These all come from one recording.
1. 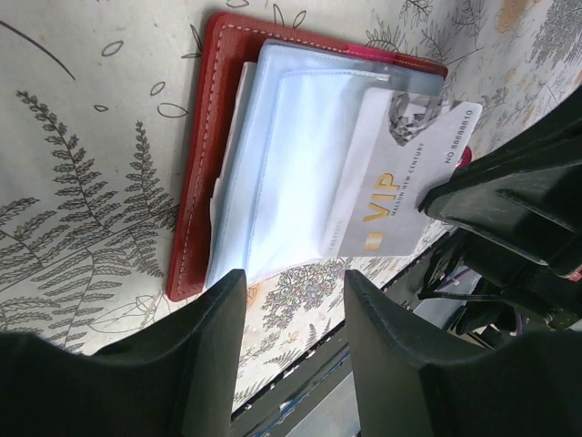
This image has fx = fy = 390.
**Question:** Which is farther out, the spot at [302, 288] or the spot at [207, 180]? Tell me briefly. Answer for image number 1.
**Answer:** I think the spot at [302, 288].

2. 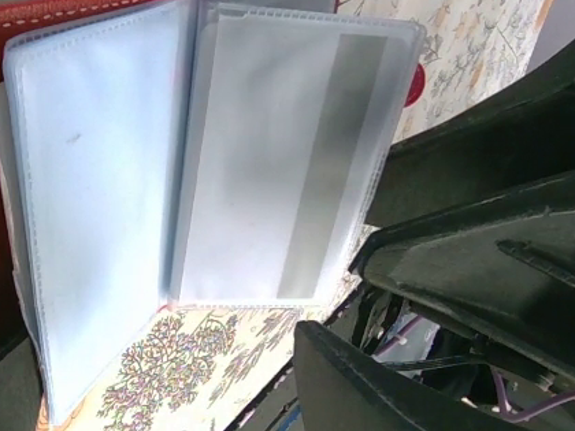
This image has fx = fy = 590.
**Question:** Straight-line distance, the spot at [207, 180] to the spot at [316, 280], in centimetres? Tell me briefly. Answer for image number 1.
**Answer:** About 13.3 centimetres, straight-line.

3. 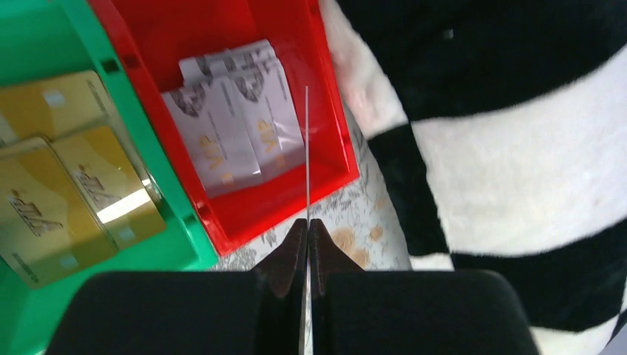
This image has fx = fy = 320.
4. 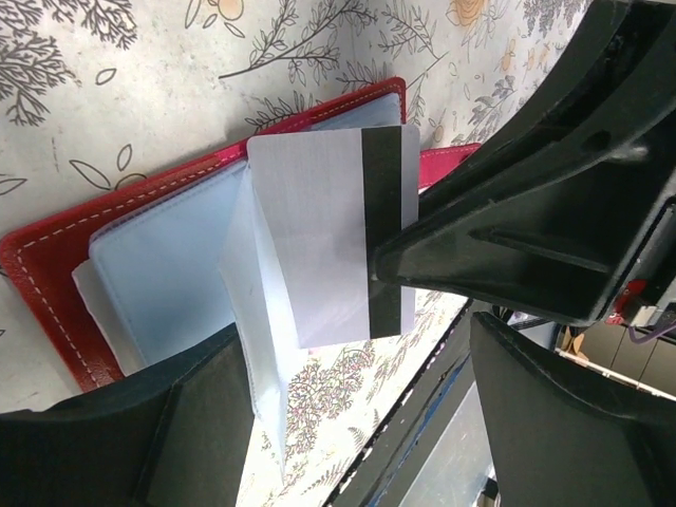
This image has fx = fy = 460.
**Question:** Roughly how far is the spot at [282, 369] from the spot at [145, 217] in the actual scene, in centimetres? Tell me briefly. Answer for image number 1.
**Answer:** 19.8 centimetres or so.

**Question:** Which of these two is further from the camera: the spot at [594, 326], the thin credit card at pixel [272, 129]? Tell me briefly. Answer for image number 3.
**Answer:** the spot at [594, 326]

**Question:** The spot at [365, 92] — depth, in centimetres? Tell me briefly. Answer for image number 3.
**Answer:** The camera is 23.5 centimetres from the spot at [365, 92].

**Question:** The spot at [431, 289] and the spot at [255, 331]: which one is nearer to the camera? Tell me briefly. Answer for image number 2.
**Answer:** Going with the spot at [431, 289].

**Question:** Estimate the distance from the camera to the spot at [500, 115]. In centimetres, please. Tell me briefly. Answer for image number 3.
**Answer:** I'd say 21.2 centimetres.

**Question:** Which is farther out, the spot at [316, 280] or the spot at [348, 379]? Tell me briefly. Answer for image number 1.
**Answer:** the spot at [348, 379]

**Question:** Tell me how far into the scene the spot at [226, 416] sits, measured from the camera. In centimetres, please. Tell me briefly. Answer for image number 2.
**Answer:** I'd estimate 29.7 centimetres.

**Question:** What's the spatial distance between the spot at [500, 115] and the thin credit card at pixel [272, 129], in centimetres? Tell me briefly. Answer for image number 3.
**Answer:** 16.6 centimetres

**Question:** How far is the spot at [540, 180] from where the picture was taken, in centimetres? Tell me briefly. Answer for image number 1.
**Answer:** The depth is 18.3 centimetres.

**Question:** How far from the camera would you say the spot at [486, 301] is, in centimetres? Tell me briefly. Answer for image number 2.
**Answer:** The spot at [486, 301] sits about 17.5 centimetres away.

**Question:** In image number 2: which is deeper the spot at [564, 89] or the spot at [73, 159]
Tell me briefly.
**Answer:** Looks like the spot at [564, 89].

